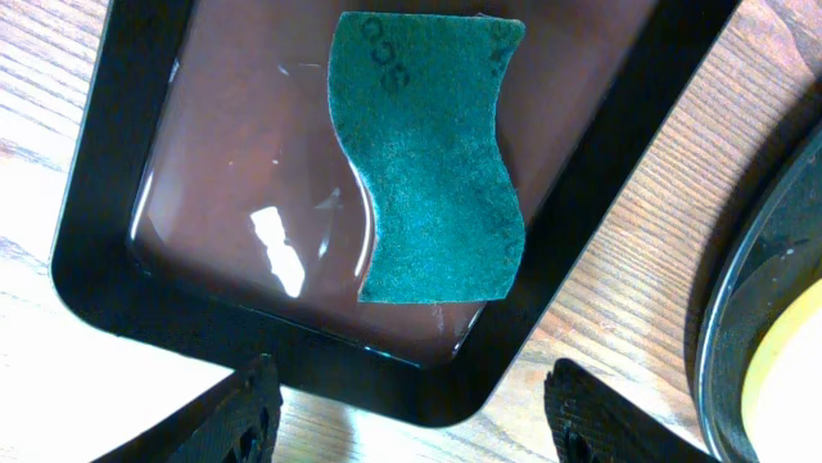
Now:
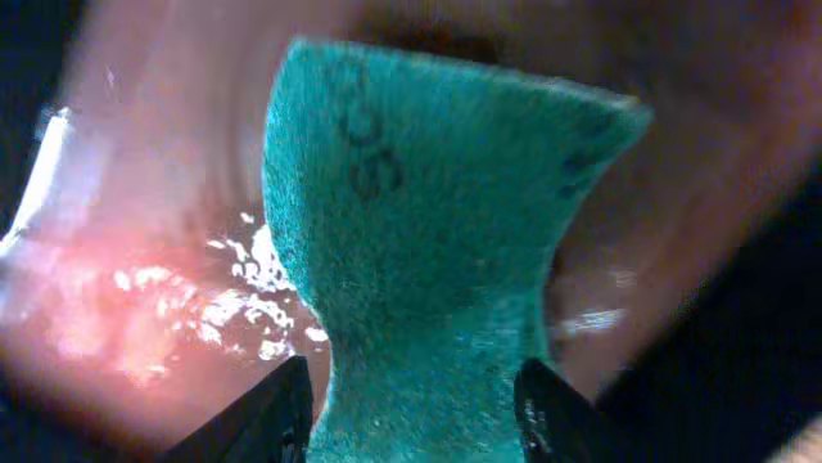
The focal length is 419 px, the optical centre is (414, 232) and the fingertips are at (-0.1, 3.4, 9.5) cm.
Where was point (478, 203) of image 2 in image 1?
[449, 86]
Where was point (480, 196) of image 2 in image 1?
[449, 82]
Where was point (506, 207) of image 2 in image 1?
[464, 86]
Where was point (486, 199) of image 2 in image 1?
[452, 83]
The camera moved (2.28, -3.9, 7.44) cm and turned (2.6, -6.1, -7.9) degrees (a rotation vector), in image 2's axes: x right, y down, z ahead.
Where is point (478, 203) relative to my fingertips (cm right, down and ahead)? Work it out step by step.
Match in image 1: (449, 86)
Lens distortion: small
Corrected for the turn = (449, 86) rotated by (-2.6, 6.1, 7.9) degrees = (512, 114)
Disparity in y = 114 − 203 = -89 px
Pixels from centre = 114 − 232 = -118 px
Depth = (focal length × move down − pixels from centre × move ahead) / disparity = (419 × (-3.9) − (-118) × 7.44) / (-89) = (-1634.1 − (-877.92)) / (-89) = -756.18 / (-89) = 8.5 cm
Right of the camera = (x − centre x) × depth / focal length = (478 − 414) × 8.5 / 419 = 1.3 cm
Down from the camera = (y − centre y) × depth / focal length = (203 − 232) × 8.5 / 419 = -0.6 cm
Offset = (right, down, depth) − fingertips = (1.3, -0.6, 8.5) − (-0.1, 3.4, 9.5) = (1.4, -4.0, -1.0) cm
Is that point where the fingertips would close? no
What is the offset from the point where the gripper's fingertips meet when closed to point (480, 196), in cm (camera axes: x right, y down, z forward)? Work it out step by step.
Match in image 1: (449, 82)
Lens distortion: small
Corrected for the turn = (449, 82) rotated by (-2.6, 6.1, 7.9) degrees = (513, 110)
Disparity in y = 110 − 196 = -86 px
Pixels from centre = 110 − 232 = -122 px
Depth = (focal length × move down − pixels from centre × move ahead) / disparity = (419 × (-3.9) − (-122) × 7.44) / (-86) = (-1634.1 − (-907.68)) / (-86) = -726.42 / (-86) = 8.4 cm
Right of the camera = (x − centre x) × depth / focal length = (480 − 414) × 8.4 / 419 = 1.3 cm
Down from the camera = (y − centre y) × depth / focal length = (196 − 232) × 8.4 / 419 = -0.7 cm
Offset = (right, down, depth) − fingertips = (1.3, -0.7, 8.4) − (-0.1, 3.4, 9.5) = (1.4, -4.1, -1.1) cm
Is that point where the fingertips would close? no
